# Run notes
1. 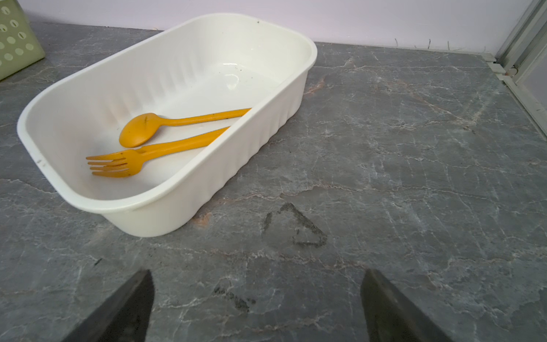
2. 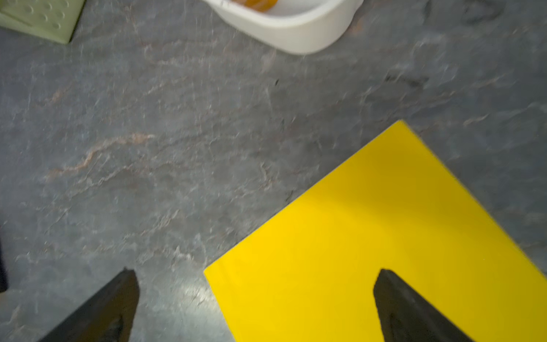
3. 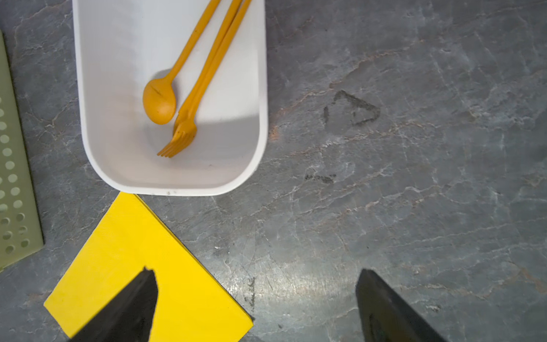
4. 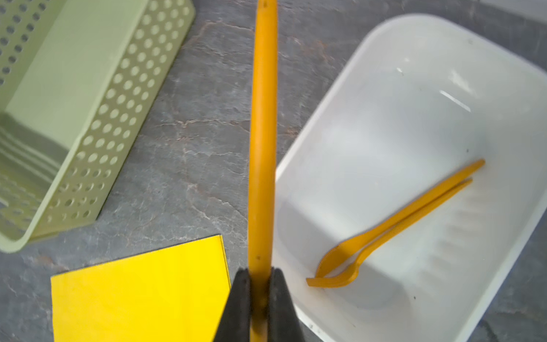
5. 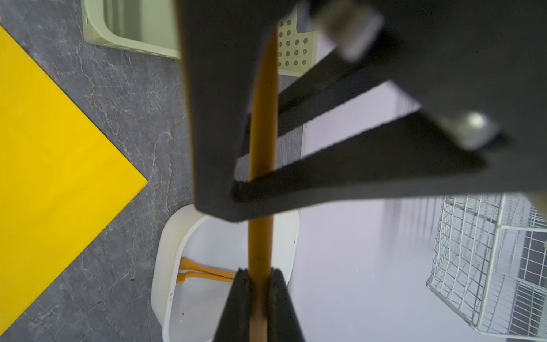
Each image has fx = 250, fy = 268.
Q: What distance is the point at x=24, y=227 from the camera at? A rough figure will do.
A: 21 centimeters
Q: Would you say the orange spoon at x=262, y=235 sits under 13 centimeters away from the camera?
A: yes
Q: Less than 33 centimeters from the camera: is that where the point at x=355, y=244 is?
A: no
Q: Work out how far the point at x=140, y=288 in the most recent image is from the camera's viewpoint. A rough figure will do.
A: 31 centimeters
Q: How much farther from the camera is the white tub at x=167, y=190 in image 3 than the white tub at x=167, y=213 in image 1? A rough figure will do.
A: 4 centimeters
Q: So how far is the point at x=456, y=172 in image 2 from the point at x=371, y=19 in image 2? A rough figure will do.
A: 13 centimeters
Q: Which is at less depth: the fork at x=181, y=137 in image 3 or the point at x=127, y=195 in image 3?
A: the fork at x=181, y=137 in image 3
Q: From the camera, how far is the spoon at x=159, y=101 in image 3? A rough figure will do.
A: 24 centimeters
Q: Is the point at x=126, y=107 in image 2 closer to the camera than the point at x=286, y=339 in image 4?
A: no
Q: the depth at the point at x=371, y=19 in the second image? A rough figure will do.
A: 20 centimeters
